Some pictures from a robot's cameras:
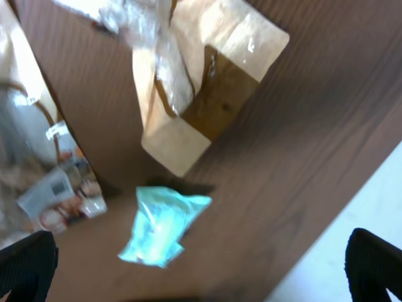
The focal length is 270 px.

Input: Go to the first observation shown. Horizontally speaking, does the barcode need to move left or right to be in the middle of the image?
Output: Right
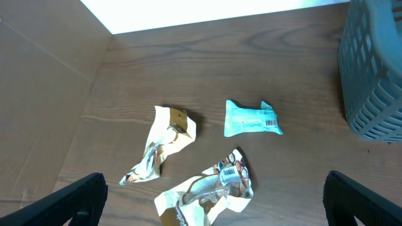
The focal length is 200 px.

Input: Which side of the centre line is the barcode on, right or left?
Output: Right
